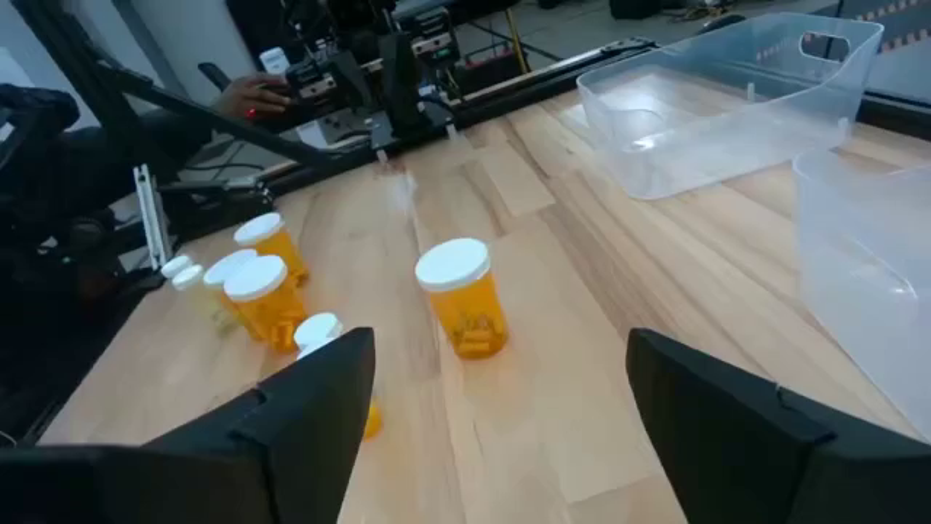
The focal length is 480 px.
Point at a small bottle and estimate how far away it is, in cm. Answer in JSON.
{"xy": [259, 291], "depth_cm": 33.2}
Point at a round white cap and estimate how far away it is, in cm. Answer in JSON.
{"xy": [264, 226], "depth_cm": 42.3}
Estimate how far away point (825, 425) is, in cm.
6.3
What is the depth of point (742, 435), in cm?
7.0
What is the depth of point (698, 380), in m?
0.079
